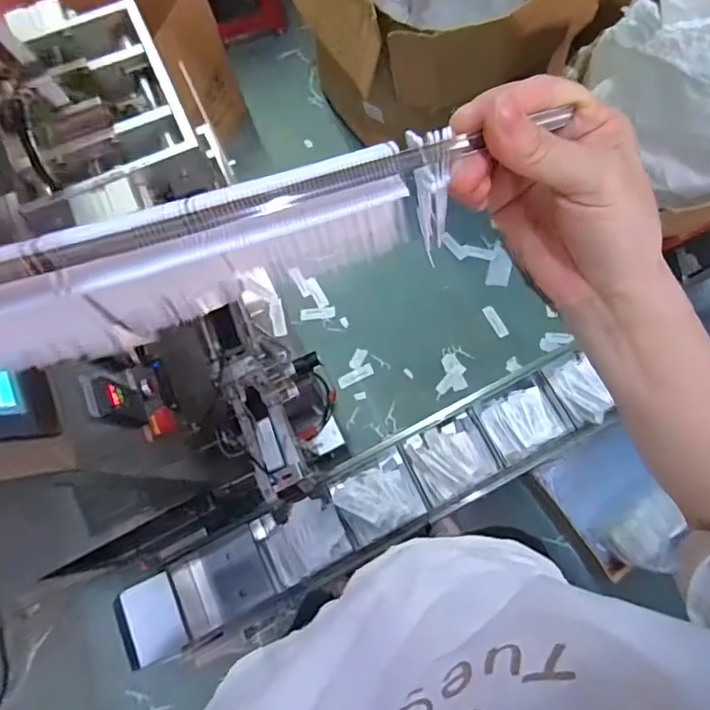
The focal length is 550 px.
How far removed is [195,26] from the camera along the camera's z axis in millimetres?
1284

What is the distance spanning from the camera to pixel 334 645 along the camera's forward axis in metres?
0.405

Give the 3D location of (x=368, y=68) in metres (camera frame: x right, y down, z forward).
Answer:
(0.032, -0.640, 1.177)

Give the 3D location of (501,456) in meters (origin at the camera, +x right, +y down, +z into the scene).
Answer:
(0.279, 0.189, 1.025)

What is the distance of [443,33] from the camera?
1.018 meters

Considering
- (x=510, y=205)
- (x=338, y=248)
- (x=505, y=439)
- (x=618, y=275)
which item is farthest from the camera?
(x=338, y=248)

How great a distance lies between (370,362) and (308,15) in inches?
34.18

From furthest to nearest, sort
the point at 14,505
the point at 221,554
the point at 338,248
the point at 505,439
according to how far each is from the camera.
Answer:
the point at 338,248, the point at 14,505, the point at 221,554, the point at 505,439

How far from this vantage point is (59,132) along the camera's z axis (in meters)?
0.702

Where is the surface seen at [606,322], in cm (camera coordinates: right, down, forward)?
(12.1, -1.6, 25.1)

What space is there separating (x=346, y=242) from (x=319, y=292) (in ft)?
0.494

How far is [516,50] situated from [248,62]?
823mm

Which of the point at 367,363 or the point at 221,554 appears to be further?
the point at 367,363

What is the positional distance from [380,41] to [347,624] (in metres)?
1.078

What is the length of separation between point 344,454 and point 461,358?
0.374m

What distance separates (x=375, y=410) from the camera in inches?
55.51

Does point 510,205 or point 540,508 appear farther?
point 540,508

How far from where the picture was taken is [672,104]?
0.741m

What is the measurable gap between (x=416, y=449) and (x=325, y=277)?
1.978ft

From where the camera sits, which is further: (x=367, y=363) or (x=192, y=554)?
(x=367, y=363)

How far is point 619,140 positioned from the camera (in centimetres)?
21.7

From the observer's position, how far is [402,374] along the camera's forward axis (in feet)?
4.686

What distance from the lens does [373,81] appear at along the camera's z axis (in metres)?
1.194
